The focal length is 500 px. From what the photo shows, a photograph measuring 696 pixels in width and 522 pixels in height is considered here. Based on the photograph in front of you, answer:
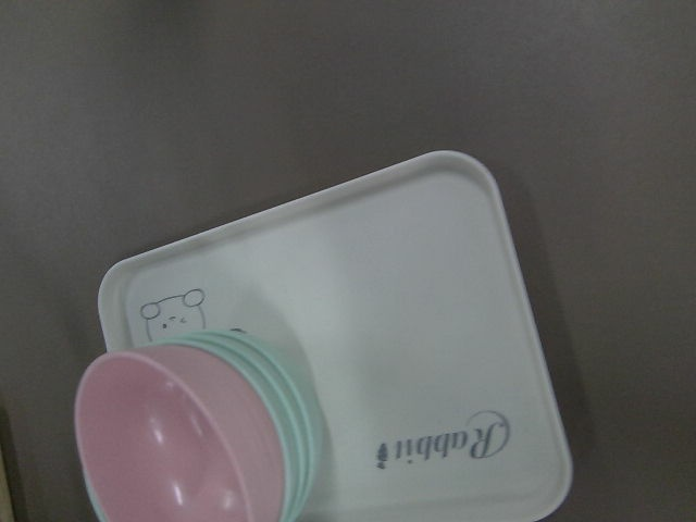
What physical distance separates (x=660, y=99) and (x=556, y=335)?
5.51 inches

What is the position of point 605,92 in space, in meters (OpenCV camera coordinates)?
(0.142, -0.092, 0.278)

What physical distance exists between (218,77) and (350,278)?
0.576 feet

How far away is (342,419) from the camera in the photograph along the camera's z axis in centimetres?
33.4

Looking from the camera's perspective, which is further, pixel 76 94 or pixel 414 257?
pixel 76 94

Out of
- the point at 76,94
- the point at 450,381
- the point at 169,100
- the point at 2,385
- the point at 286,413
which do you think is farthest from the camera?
the point at 2,385

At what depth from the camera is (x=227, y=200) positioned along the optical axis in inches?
14.25

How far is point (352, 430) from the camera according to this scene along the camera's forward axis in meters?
0.332

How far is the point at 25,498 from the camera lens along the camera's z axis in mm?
440

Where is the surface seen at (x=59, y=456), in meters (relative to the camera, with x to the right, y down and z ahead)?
(-0.246, 0.167, 0.425)

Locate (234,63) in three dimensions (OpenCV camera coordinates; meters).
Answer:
(-0.082, -0.139, 0.357)

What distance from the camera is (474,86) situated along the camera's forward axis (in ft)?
0.990

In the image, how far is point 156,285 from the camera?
0.384m

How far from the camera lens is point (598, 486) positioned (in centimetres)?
28.4

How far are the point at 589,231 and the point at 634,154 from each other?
47 mm

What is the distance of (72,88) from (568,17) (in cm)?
37.2

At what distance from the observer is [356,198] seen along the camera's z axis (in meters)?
0.327

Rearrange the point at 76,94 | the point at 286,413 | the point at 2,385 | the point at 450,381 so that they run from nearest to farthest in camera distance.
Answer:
the point at 286,413 → the point at 450,381 → the point at 76,94 → the point at 2,385

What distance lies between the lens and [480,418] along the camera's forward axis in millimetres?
304

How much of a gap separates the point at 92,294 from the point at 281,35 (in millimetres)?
251

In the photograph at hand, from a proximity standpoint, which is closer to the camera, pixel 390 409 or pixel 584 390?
pixel 584 390

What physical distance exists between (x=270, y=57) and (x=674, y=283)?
0.287 m

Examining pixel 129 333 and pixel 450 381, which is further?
pixel 129 333
